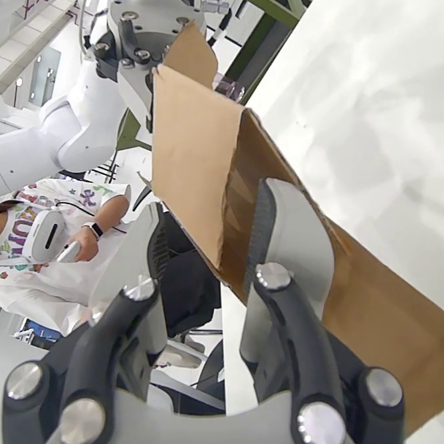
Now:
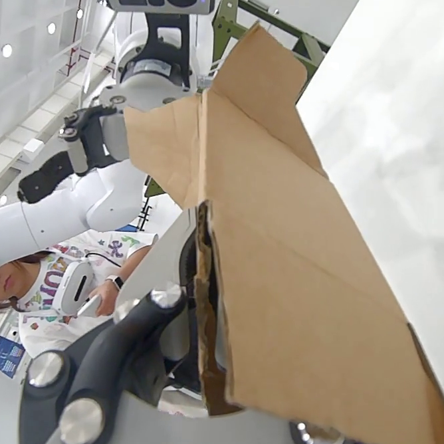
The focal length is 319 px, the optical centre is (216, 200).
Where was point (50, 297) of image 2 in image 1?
[20, 246]
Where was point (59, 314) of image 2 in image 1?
[30, 262]
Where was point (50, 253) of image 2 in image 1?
[18, 203]
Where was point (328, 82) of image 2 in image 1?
[311, 30]
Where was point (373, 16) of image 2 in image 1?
out of view
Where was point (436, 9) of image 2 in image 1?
out of view
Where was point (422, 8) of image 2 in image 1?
out of view
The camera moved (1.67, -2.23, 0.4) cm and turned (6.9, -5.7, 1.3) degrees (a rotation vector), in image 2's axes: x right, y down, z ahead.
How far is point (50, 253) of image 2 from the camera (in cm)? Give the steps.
In image 1: (18, 203)
Lens distortion: small
Without the rotation = (18, 203) rotated by (-6.9, 5.7, -1.3) degrees = (59, 244)
Parallax in x = 59 - 50 = 9 px, too small to triangulate
Depth ≈ 96.3 cm
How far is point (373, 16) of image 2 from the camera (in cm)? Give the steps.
In image 1: out of view, so can't triangulate
Depth ≈ 40.5 cm
